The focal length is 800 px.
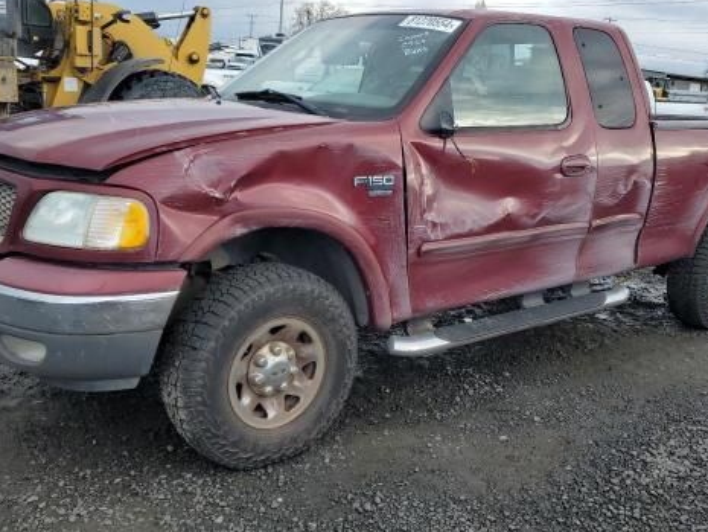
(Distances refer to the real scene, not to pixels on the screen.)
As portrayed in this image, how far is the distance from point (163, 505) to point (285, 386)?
651 mm

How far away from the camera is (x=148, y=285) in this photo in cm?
288

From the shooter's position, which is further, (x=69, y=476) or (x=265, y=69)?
(x=265, y=69)

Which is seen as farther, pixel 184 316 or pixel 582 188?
pixel 582 188

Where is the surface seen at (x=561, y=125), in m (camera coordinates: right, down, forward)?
(1.09, -0.73, 4.14)

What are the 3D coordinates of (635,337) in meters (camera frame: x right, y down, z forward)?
(1.90, 0.48, 5.34)

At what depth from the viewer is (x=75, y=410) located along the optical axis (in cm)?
378

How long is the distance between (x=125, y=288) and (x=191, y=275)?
37 centimetres

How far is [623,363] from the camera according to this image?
4828 millimetres

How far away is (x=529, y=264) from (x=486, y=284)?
0.31m

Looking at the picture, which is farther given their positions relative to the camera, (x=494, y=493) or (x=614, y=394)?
(x=614, y=394)

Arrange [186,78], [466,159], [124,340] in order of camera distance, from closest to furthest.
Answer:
[124,340] → [466,159] → [186,78]

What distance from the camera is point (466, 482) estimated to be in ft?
11.0

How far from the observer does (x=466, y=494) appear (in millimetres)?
3244

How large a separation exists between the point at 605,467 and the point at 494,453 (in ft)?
1.60

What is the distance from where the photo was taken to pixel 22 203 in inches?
116

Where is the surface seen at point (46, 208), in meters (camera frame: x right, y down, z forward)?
(-1.11, -0.21, 2.93)

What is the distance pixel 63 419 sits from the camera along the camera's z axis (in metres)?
3.69

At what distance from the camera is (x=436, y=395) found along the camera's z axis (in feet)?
13.7

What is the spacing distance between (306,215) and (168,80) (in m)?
7.29

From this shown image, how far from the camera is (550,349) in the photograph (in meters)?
4.98

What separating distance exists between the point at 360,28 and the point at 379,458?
2.25 m

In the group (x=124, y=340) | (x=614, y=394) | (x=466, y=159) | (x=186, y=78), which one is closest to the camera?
(x=124, y=340)
